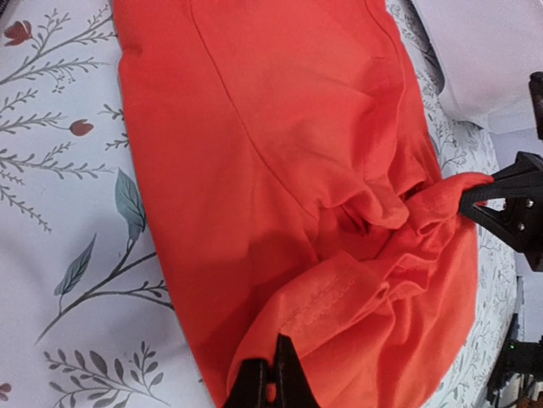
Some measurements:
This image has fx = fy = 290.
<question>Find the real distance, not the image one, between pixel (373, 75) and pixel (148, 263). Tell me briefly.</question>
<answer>Pixel (373, 75) and pixel (148, 263) are 19.7 cm apart.</answer>
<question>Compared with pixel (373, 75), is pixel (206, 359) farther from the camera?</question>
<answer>No.</answer>
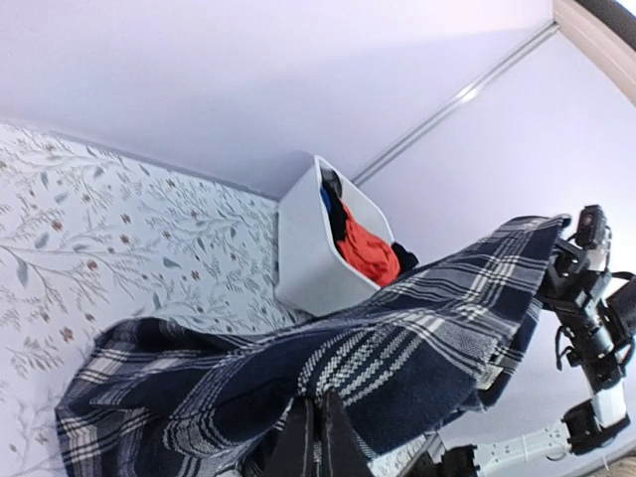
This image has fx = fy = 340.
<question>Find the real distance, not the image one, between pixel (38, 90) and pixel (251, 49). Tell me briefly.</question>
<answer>Pixel (38, 90) and pixel (251, 49) are 35.4 cm apart.</answer>
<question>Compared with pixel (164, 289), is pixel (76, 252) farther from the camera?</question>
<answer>No.</answer>
